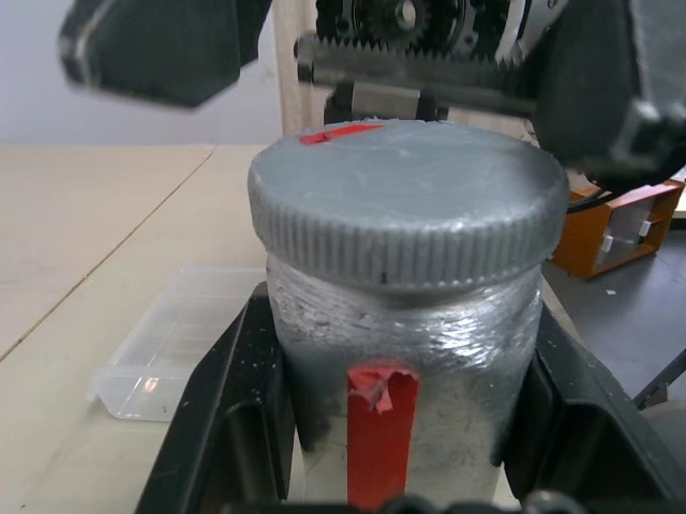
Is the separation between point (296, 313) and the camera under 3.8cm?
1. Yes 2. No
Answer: 2.
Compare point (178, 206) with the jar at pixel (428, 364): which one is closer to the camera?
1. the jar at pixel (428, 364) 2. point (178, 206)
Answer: 1.
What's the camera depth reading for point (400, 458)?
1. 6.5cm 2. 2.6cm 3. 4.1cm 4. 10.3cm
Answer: 1.
